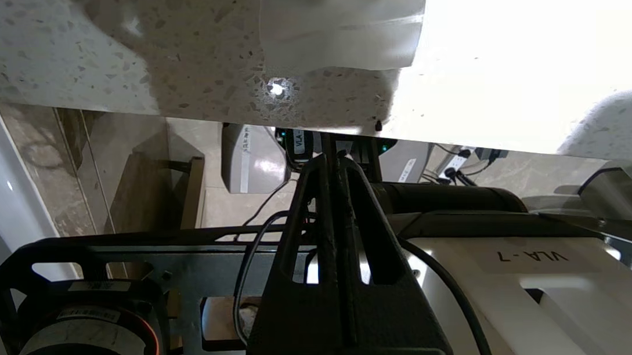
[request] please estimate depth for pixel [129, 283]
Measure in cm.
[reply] 26.1 cm
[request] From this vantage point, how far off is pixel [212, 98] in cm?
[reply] 14.8 cm
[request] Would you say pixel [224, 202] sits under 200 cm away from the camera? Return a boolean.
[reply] true
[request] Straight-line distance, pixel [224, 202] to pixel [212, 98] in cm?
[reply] 127.4 cm
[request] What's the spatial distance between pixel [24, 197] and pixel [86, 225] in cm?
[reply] 10.5 cm
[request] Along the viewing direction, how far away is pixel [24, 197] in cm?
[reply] 49.0 cm
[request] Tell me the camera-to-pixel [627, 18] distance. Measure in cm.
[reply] 14.6 cm
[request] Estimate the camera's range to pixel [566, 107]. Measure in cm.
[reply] 17.3 cm
